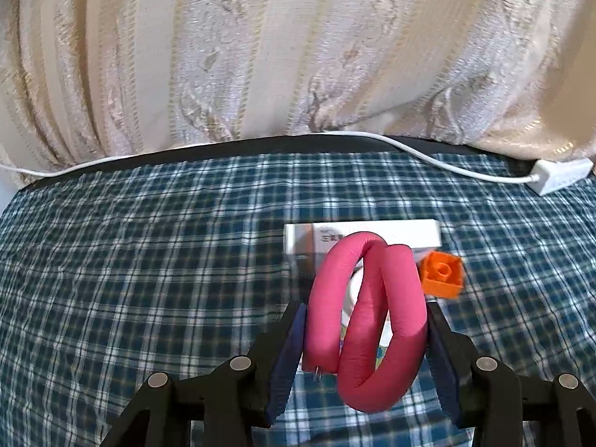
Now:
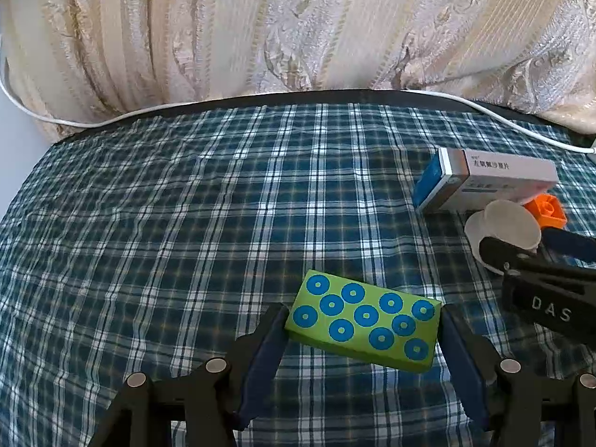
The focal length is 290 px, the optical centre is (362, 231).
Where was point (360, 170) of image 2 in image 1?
[249, 234]
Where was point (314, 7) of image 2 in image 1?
[222, 60]
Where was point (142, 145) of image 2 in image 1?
[84, 203]
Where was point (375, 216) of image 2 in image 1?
[251, 284]
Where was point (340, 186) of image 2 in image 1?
[228, 252]
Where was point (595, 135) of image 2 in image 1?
[534, 160]
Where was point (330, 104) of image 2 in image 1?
[243, 156]
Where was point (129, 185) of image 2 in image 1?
[71, 245]
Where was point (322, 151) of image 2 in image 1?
[220, 213]
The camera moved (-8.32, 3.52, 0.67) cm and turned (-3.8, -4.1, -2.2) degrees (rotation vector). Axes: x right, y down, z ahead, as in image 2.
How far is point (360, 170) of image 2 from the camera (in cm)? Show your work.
In image 1: (249, 234)
Lens distortion: too large to triangulate
Depth by eye ≈ 25.2 cm
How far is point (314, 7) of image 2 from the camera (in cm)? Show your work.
In image 1: (222, 60)
Lens distortion: too large to triangulate
Depth by eye ≈ 26.0 cm
